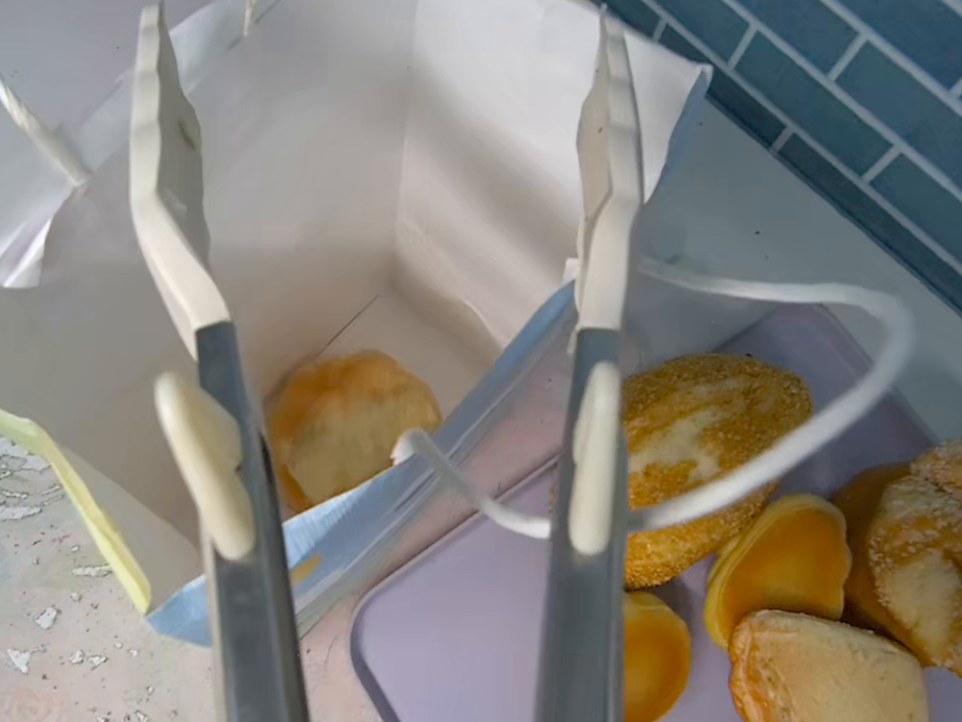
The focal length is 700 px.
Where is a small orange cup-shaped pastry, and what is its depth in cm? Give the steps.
Position in the image: (786, 565)
Edge pixels: (708, 584), (848, 548)
Apparent span = √((848 - 708)² + (584 - 548)²) = 145 px
True span ≈ 7.6 cm
Distance = focal length · true span / apparent span = 700 · 7.6 / 145 = 36.7 cm
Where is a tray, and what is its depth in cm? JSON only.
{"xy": [446, 626], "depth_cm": 41.5}
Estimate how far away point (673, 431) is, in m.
0.380
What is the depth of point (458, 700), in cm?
40.4
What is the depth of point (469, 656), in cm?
41.1
